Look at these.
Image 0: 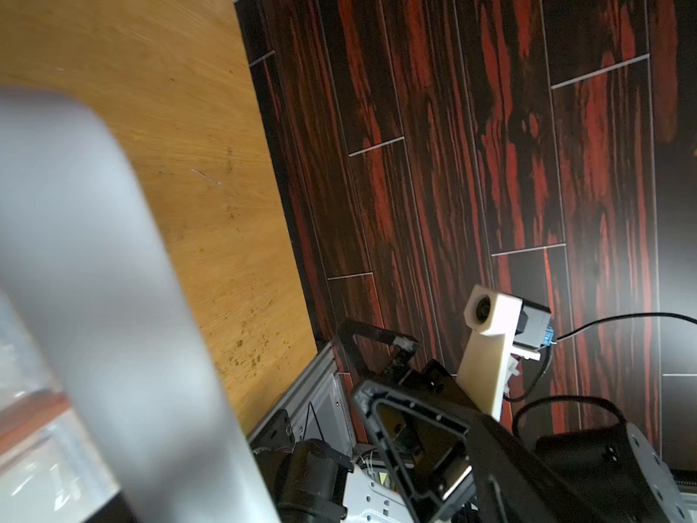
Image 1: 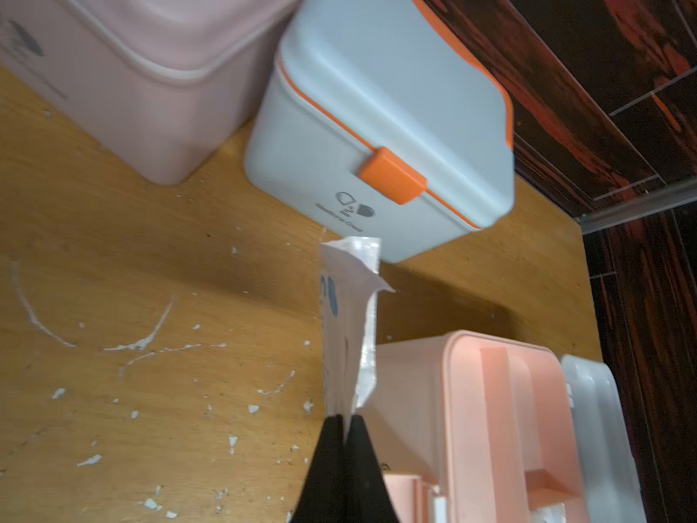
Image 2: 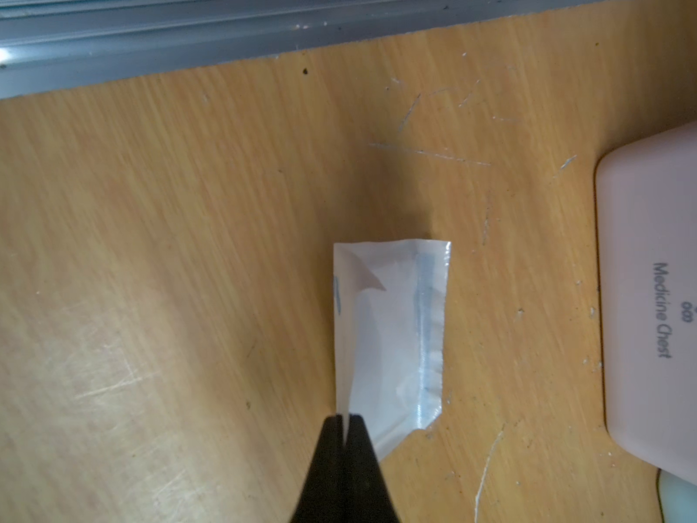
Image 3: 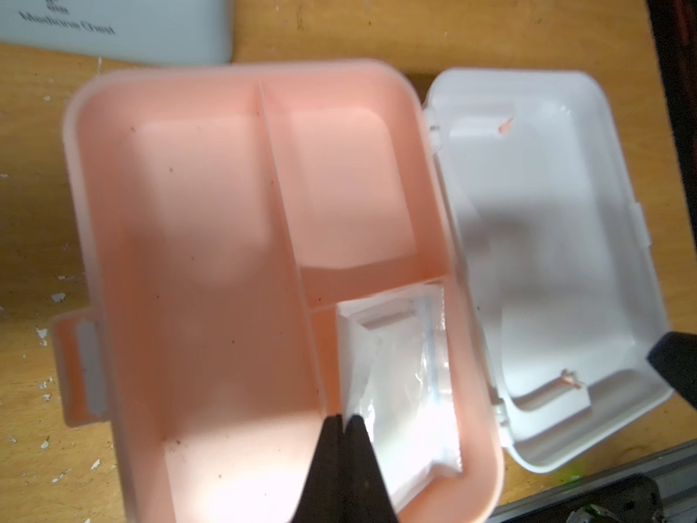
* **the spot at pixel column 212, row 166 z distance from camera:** 13.5 centimeters
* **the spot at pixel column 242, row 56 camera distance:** 25.8 centimeters
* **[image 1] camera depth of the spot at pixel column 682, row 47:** 42.2 centimeters
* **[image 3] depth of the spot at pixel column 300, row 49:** 27.4 centimeters
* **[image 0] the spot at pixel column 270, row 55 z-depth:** 58.9 centimeters
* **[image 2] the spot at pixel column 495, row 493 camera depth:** 18.6 centimeters
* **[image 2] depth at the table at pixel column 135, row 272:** 11.9 centimeters
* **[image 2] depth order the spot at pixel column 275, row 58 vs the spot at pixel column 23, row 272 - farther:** the spot at pixel column 275, row 58
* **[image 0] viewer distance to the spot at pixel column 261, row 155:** 56.0 centimeters
